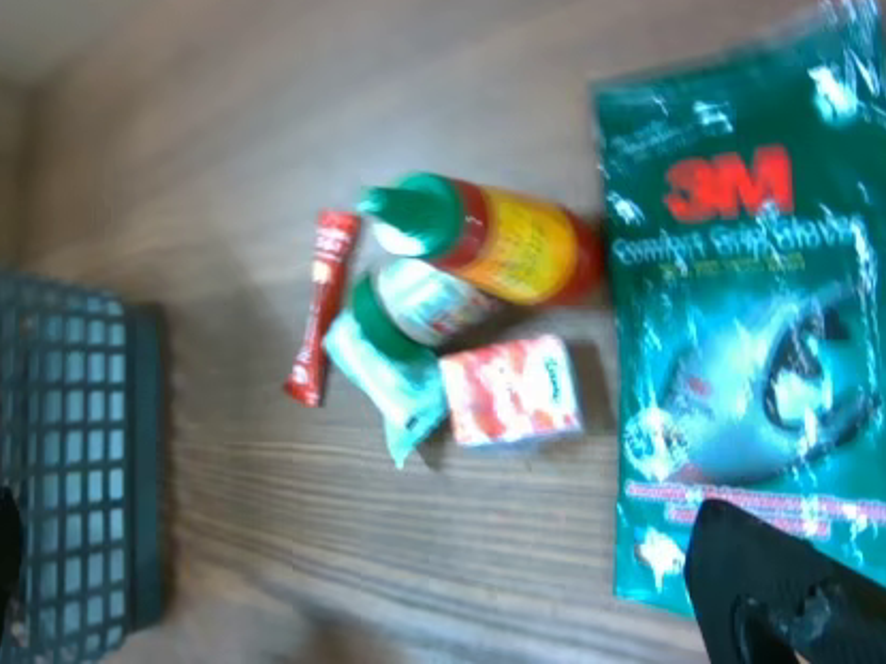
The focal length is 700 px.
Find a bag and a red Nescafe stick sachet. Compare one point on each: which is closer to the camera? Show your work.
Bag: at (752, 139), depth ≈ 34.9 cm
Red Nescafe stick sachet: at (334, 240), depth ≈ 54.5 cm
Comparison: 34.9 < 54.5
Closer to the camera: bag
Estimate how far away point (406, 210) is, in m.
0.300
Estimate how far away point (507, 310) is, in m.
0.448
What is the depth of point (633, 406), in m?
0.368
